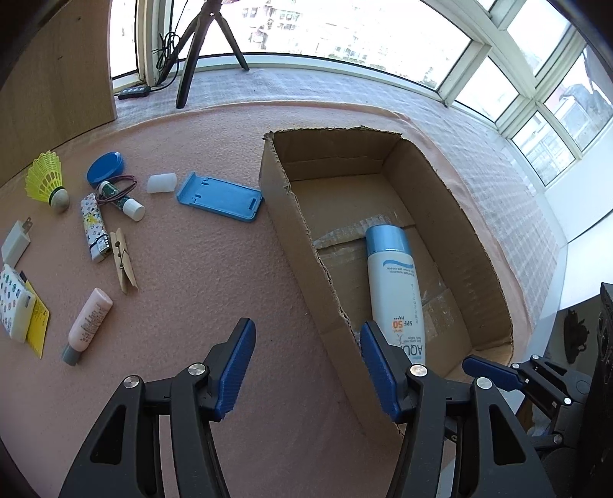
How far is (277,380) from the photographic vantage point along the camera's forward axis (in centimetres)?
15.7

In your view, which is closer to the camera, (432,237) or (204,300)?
(204,300)

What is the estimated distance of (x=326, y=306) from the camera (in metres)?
0.141

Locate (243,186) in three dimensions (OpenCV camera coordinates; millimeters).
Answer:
(-62, -72, 213)

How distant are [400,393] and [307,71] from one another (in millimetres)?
574

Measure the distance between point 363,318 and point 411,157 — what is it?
185 millimetres

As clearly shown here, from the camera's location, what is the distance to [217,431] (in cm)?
12.8

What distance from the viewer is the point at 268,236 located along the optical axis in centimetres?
20.4

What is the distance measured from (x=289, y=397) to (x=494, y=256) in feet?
1.189

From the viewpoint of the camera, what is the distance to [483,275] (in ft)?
0.623

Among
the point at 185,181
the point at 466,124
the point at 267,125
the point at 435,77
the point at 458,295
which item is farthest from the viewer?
the point at 466,124

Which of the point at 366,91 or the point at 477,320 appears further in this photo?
the point at 366,91

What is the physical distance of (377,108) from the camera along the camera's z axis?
0.370 meters

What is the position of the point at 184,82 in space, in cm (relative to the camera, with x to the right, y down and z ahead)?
(-17.8, -25.8, 23.2)

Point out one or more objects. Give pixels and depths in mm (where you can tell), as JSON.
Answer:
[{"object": "white plug adapter", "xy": [16, 242]}, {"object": "cardboard box", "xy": [291, 237], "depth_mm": 165}, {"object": "pink-covered counter", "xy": [199, 276], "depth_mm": 173}, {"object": "pink tube", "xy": [88, 325]}, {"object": "yellow shuttlecock", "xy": [48, 180]}, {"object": "white-capped stick", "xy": [125, 200], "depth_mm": 164}]

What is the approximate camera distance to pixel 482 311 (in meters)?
0.193

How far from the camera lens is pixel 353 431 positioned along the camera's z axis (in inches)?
5.93

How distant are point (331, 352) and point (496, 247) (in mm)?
350
